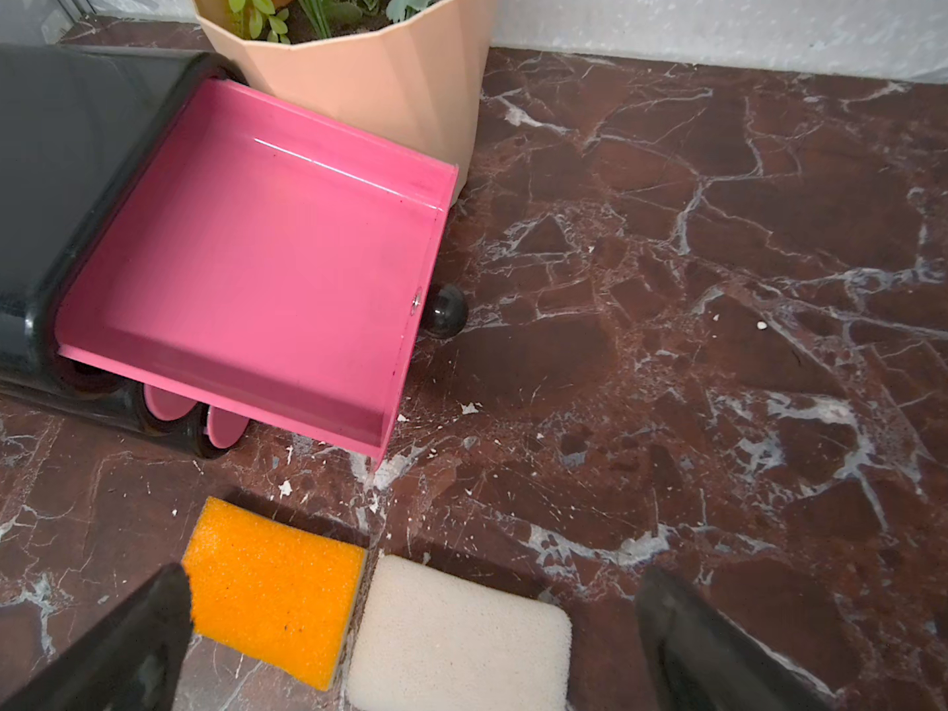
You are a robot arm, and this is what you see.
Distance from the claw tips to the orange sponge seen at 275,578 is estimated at 21.7 cm.
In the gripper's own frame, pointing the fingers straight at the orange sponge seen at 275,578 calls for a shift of 8.3 cm to the left and 16.2 cm down.
